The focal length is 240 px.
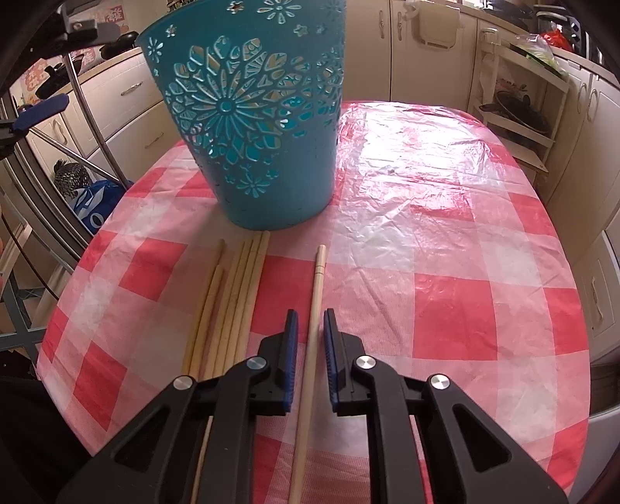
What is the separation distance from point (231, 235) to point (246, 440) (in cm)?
15.4

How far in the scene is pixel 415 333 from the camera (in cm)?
11.9

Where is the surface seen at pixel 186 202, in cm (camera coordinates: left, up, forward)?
(12.6, 5.8, 21.1)

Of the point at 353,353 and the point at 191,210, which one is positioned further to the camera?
the point at 191,210

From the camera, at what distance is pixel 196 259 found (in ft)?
0.546

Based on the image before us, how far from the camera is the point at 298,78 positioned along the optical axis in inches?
3.55

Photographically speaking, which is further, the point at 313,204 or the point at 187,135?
the point at 313,204

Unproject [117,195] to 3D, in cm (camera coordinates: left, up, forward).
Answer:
(58.5, 19.3, 52.0)

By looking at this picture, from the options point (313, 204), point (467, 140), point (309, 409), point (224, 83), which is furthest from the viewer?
point (467, 140)

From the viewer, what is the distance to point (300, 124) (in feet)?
0.372

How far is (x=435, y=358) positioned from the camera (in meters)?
0.108

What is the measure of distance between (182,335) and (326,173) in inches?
5.73

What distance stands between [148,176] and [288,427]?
0.326 meters

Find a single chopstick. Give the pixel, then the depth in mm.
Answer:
(316, 295), 139 mm

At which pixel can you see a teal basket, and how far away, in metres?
(252, 116), 0.100 metres

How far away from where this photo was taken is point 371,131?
257 mm

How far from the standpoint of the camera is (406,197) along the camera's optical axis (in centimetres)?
18.3

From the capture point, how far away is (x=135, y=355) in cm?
12.1

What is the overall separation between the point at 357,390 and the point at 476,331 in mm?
93
